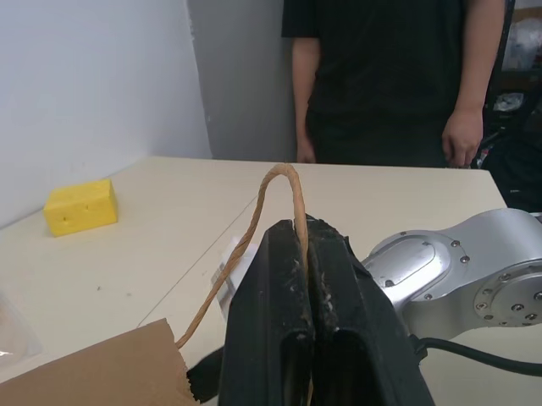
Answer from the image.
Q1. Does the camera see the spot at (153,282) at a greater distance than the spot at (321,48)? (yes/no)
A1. No.

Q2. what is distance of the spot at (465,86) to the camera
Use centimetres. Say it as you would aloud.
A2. Seventy-three centimetres.

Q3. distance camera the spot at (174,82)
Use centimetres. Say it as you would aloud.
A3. Ninety-three centimetres.

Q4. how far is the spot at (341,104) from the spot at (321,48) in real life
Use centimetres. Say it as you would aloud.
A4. Fifteen centimetres.

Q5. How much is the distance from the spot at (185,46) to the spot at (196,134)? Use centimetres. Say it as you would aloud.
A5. Twenty-six centimetres.

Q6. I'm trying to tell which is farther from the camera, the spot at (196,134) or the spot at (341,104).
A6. The spot at (196,134).

